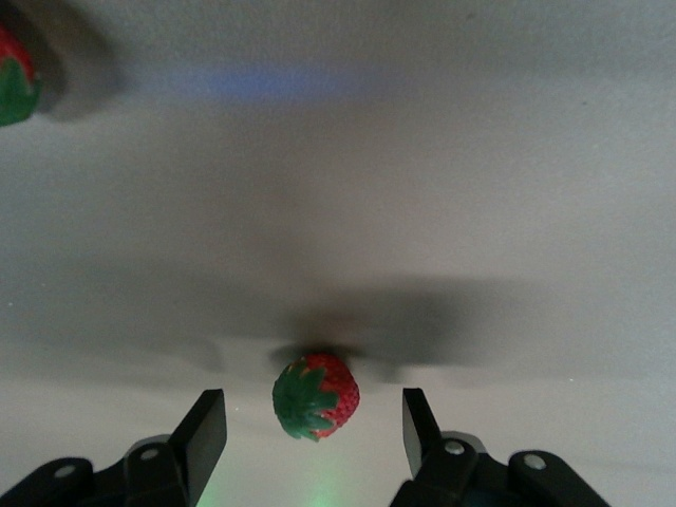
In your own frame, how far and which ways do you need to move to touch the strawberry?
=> Right: 0.001 m; up: 0.009 m; back: 0.013 m
